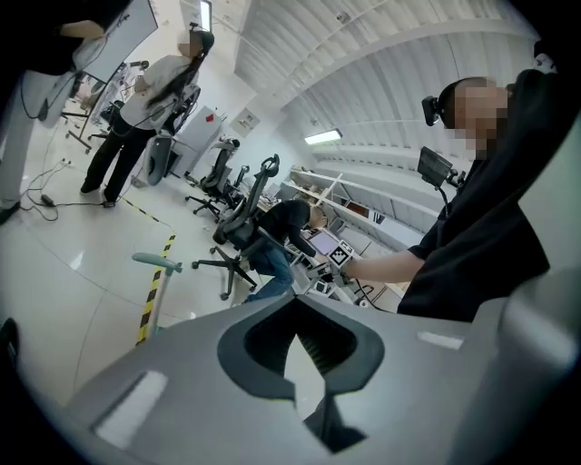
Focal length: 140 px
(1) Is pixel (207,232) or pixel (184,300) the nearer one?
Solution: Pixel (184,300).
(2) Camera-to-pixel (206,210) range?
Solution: 2.20 m.
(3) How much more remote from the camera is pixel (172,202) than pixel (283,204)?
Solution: 0.38 m.
